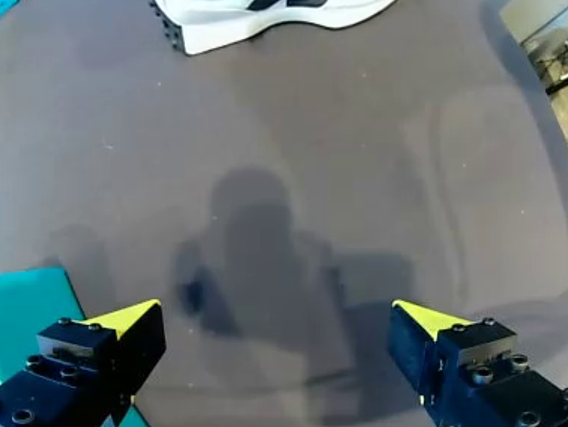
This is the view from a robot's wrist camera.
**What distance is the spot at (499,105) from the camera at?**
approx. 30.7 cm

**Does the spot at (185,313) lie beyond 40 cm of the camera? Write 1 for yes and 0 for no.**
0

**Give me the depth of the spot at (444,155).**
approx. 29.7 cm

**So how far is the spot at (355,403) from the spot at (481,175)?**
approx. 27.5 cm

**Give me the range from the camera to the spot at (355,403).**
approx. 27.7 cm

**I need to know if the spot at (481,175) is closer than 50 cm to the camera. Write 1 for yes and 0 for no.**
1

